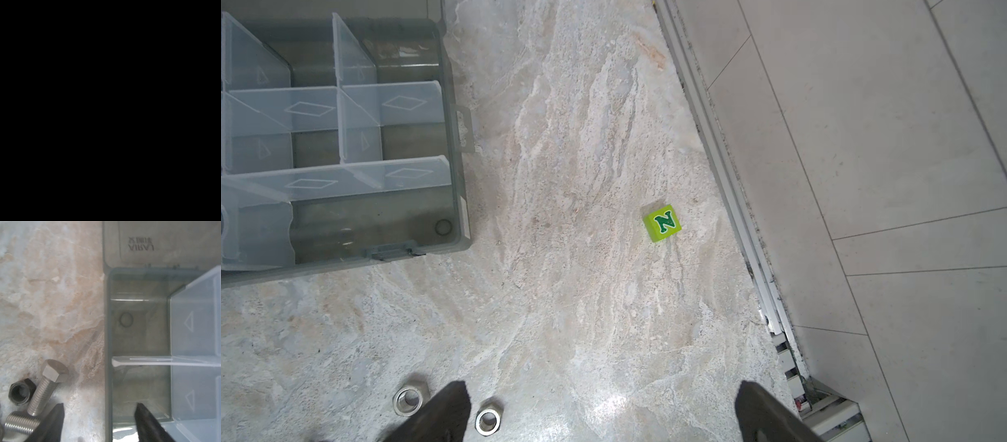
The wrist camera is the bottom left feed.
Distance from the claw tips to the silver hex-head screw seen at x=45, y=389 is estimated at 58 mm.
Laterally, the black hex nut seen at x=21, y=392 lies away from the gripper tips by 76 mm to the left.
